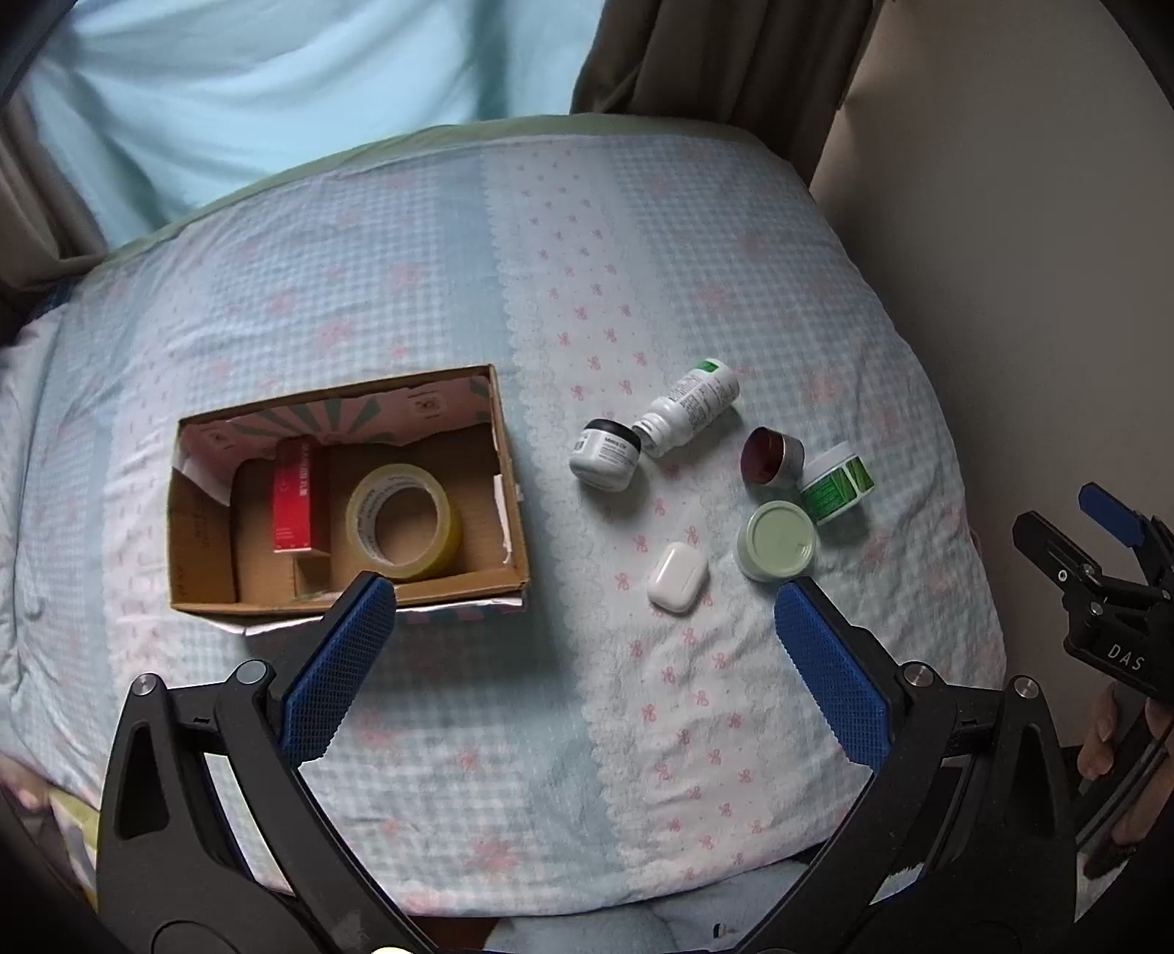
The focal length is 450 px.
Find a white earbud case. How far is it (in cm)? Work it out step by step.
Pixel: (677, 577)
Endpoints: (662, 609), (694, 547)
Size in the image = √((694 − 662)² + (609 − 547)²) = 70 px
True size ≈ 6.1 cm
Distance = focal length × true size ÷ size in the image = 450 × 6.1 ÷ 70 = 39.2 cm
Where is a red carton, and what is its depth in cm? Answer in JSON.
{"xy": [298, 489], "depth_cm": 33.9}
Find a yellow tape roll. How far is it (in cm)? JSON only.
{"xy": [400, 522], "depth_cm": 38.0}
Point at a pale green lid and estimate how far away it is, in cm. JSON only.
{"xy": [776, 540], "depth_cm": 36.5}
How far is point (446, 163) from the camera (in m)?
0.542
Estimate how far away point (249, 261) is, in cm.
46.7
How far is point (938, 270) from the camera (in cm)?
52.7
